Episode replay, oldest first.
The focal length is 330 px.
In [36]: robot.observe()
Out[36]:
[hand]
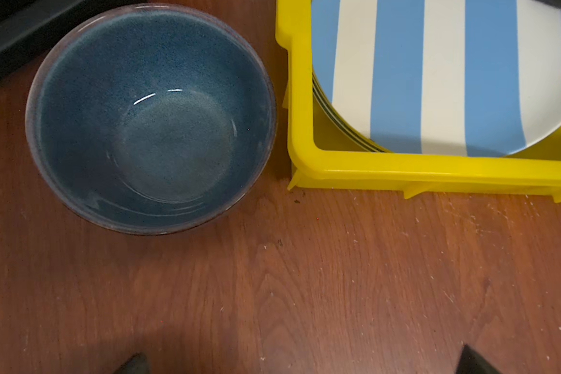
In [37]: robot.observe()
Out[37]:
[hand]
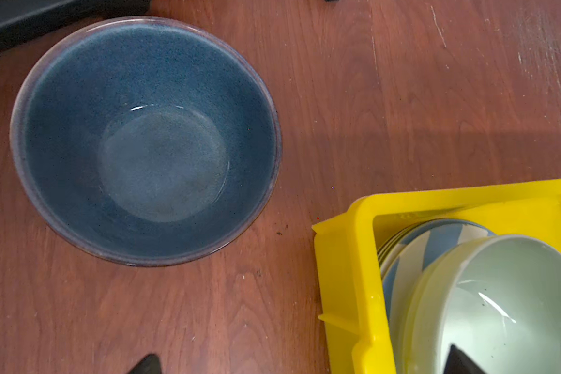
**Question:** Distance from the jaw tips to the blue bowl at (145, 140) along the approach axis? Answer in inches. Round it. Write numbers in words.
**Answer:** seven inches

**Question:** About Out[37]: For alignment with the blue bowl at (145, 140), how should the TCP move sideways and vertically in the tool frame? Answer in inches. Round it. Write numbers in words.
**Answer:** left by five inches, then up by zero inches

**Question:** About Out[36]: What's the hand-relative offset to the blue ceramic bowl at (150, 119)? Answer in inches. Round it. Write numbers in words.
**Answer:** left by five inches, then up by one inch, then forward by seven inches

